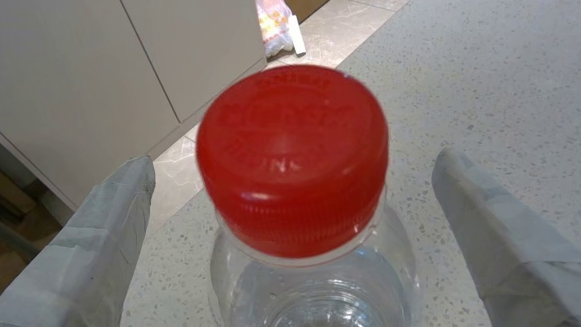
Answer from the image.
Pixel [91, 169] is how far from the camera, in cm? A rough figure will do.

133

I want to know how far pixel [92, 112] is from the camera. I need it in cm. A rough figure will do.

125

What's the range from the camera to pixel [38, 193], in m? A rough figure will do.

1.48

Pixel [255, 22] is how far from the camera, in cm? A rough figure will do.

160

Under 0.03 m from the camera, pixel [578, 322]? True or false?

False

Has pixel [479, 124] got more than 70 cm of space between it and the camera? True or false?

False

